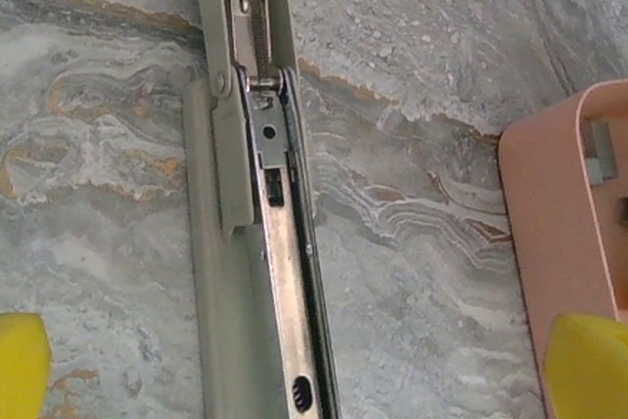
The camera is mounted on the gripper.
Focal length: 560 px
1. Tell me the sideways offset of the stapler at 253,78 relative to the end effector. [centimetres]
1.3 cm to the left
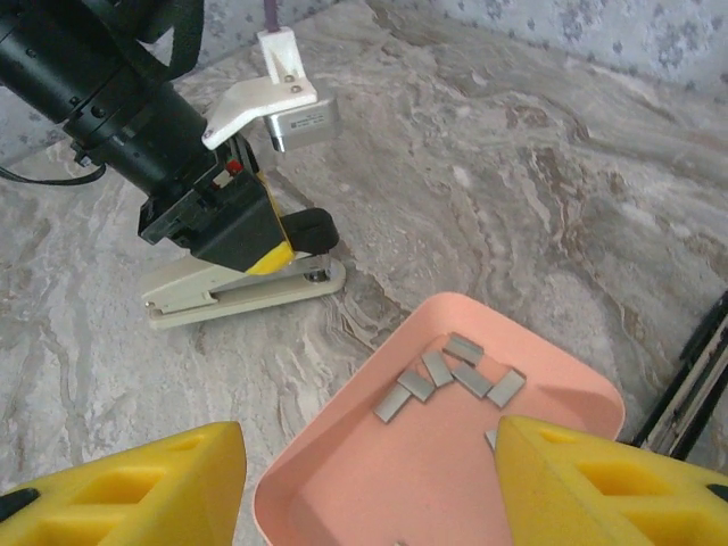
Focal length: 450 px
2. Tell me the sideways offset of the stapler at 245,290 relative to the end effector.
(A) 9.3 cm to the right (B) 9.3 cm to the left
B
